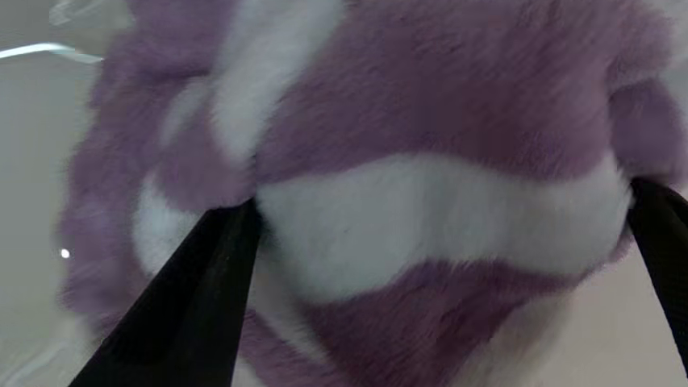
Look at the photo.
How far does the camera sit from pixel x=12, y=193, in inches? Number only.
6
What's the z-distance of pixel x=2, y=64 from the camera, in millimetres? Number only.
147
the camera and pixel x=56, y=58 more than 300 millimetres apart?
nope
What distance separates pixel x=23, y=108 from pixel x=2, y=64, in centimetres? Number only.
1
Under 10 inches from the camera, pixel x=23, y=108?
yep
